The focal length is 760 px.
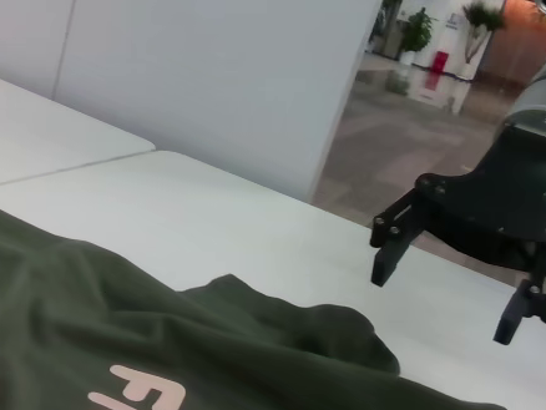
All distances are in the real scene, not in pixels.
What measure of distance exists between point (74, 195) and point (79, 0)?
1.316ft

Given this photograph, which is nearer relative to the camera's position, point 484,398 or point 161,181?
point 484,398

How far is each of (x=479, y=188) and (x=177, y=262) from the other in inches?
10.11

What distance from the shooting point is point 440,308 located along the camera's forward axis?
0.723m

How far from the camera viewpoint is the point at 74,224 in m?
0.640

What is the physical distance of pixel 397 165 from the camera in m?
4.885

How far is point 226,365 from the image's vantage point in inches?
18.48

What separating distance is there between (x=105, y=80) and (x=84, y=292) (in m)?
0.587

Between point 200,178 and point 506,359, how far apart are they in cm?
39.5

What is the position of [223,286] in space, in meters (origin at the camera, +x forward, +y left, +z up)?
(0.587, 0.038, -0.063)

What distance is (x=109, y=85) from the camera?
1014mm

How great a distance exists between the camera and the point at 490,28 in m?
6.451

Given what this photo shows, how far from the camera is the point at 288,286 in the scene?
25.89 inches

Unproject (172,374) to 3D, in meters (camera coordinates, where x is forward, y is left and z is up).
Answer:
(0.461, 0.061, -0.103)

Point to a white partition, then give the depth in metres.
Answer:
[202, 18], 0.956 metres

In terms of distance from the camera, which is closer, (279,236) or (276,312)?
(276,312)

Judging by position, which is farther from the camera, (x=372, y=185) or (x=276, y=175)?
(x=372, y=185)

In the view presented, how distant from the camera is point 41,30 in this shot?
102.7 cm
